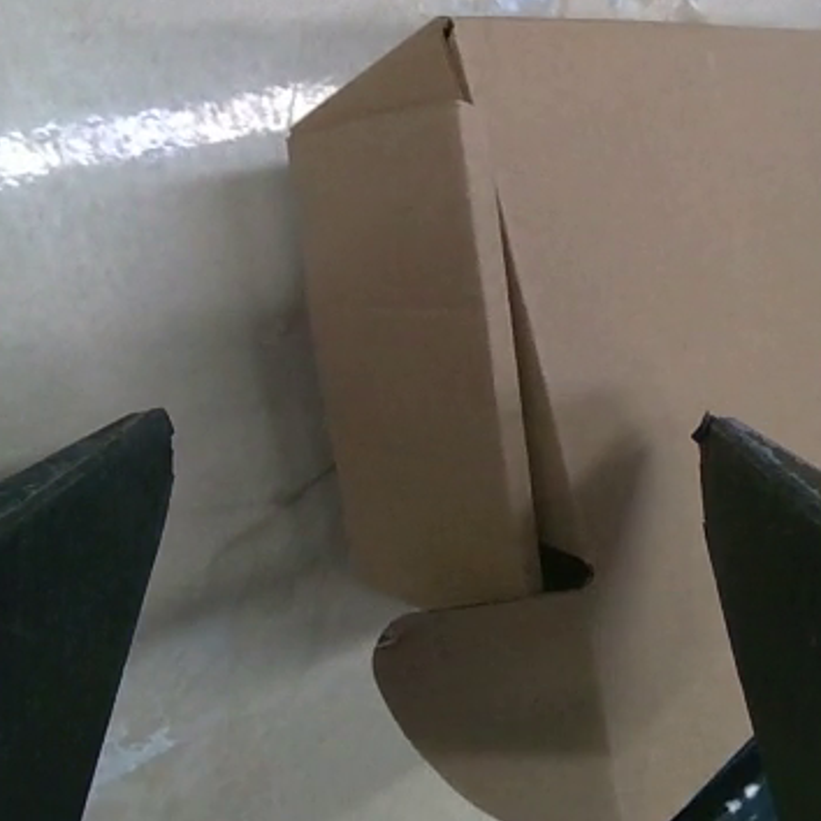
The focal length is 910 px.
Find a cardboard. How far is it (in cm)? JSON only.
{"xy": [587, 235], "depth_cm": 15.7}
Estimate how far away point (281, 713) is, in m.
0.200
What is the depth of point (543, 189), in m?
0.151
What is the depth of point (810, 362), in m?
0.207
